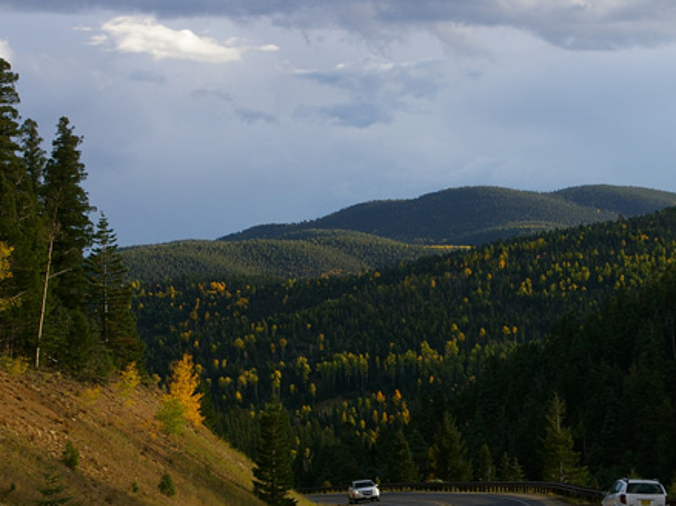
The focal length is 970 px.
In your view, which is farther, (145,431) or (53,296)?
(53,296)

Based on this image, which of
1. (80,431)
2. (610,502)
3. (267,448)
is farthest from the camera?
(267,448)

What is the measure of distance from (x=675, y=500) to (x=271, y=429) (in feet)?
77.8

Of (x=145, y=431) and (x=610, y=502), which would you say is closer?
(x=610, y=502)

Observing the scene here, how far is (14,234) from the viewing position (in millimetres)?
54994

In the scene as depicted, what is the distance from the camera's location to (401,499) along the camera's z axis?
257 feet

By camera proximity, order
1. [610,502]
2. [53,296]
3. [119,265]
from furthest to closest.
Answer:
[119,265], [53,296], [610,502]

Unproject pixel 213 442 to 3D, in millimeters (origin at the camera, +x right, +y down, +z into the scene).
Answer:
(-8895, 13610, 71810)

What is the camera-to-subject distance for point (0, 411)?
129 ft

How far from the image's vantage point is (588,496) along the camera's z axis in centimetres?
5564

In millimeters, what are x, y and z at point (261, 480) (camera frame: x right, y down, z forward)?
(-4228, 12700, 55511)

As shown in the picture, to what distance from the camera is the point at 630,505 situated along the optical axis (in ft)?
111

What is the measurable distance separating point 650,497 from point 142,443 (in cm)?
2668

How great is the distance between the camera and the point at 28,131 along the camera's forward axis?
71.6 metres

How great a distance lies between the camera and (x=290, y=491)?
2493 inches

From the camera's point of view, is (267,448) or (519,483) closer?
(267,448)

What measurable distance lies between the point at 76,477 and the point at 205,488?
43.3 ft

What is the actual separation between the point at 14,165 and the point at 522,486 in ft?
150

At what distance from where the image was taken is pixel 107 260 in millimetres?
76772

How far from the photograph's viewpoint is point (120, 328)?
3110 inches

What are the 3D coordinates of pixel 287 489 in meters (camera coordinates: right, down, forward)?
(-2.76, 13.17, 55.22)

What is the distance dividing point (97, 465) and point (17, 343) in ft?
74.7

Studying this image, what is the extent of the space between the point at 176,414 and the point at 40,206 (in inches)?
823
